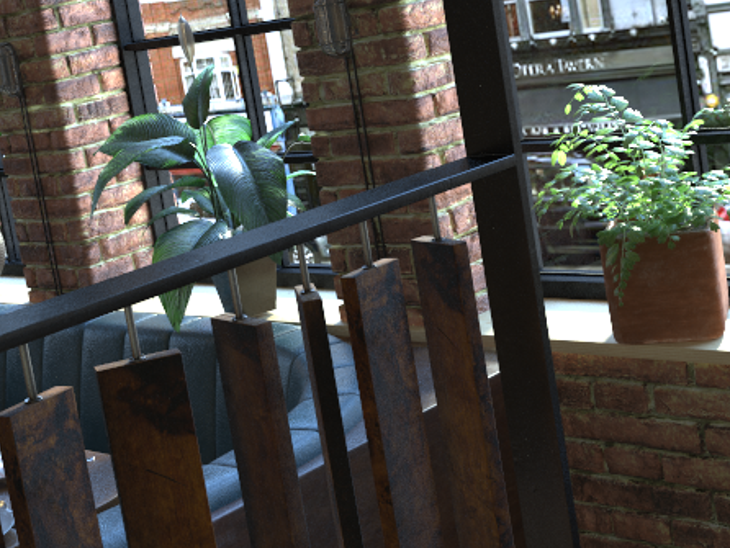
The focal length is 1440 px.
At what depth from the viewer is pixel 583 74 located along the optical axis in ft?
10.1

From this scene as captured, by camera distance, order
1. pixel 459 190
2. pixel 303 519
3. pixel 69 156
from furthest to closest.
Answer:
1. pixel 69 156
2. pixel 459 190
3. pixel 303 519

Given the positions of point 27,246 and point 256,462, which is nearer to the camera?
point 256,462

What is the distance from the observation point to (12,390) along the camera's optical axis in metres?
3.91

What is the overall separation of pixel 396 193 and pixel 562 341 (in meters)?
1.82

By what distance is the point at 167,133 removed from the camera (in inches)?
139

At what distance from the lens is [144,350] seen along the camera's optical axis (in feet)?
11.6

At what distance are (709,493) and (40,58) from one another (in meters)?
2.06

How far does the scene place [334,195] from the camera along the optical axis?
3.24m

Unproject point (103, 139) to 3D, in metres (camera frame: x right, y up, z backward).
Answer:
(-0.72, 0.37, -3.94)

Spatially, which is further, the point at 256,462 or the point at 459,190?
the point at 459,190

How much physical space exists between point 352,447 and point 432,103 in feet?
2.82

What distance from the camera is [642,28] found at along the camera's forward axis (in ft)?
9.77

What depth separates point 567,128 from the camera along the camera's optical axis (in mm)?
3153

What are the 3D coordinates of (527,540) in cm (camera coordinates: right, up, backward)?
(14, -24, -135)

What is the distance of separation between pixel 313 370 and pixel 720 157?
2.03 metres

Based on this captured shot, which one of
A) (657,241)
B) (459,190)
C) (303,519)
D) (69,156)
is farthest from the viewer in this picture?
(69,156)

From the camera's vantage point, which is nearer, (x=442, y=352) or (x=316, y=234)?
(x=316, y=234)

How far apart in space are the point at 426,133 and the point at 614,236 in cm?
50

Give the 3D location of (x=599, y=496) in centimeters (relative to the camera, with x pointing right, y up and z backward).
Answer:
(46, -44, -299)

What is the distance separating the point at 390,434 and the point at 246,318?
18cm

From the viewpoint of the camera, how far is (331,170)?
3.22 m

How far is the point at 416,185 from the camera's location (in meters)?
1.16
